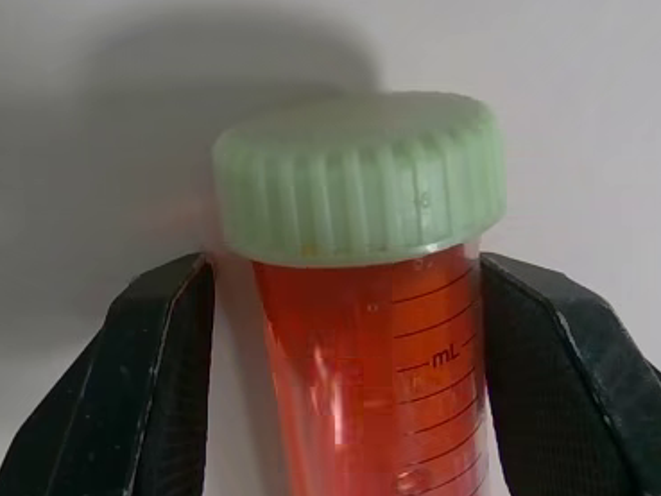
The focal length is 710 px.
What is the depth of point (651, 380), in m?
0.07
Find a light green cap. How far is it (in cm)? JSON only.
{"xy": [387, 178], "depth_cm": 8.0}
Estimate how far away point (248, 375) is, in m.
0.11
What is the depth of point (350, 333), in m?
0.09
